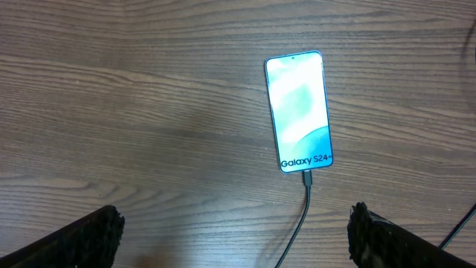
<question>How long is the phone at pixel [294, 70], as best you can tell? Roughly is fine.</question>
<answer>16 cm</answer>
